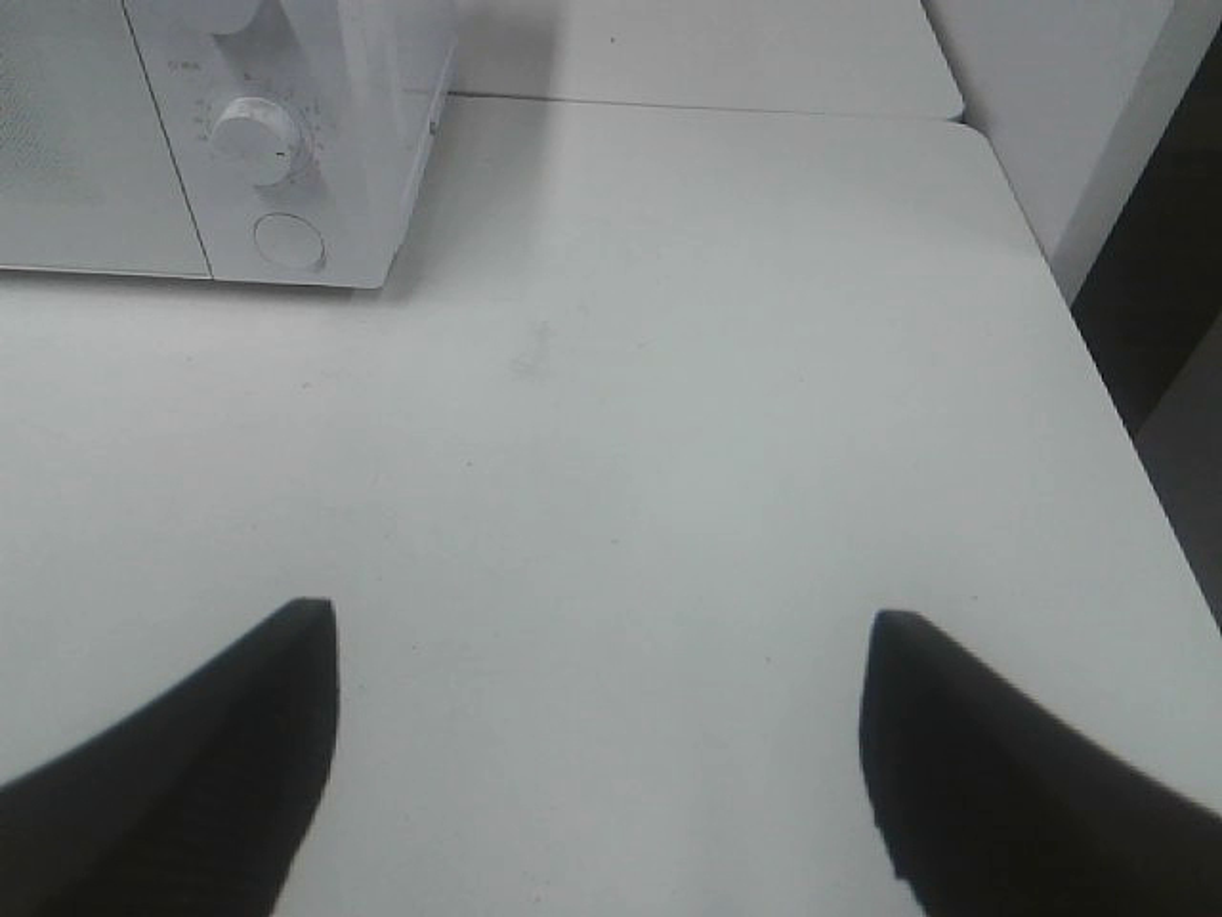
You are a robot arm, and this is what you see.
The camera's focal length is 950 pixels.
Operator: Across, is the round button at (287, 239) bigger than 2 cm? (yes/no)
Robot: Yes.
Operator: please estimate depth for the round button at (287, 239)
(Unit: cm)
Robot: 50.2
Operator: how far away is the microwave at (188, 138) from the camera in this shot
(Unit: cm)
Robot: 46.1
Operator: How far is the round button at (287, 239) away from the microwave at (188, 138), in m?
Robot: 0.066
